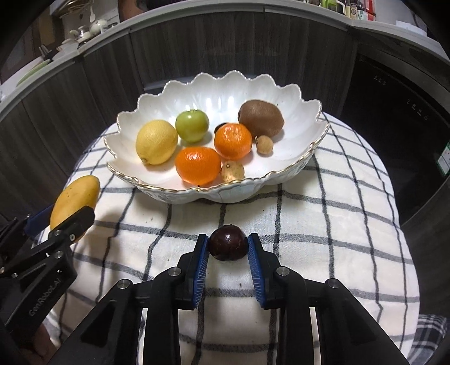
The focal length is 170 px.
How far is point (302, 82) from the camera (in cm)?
60.5
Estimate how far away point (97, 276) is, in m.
0.14
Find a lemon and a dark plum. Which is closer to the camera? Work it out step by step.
Lemon: at (156, 141), depth ≈ 18.5 cm
Dark plum: at (227, 243), depth ≈ 10.9 cm
Depths: 10.9 < 18.5
Closer: dark plum
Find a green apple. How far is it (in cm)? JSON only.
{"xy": [192, 125], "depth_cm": 21.4}
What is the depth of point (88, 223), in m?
0.11
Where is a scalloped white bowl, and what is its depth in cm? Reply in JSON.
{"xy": [157, 103], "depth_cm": 25.9}
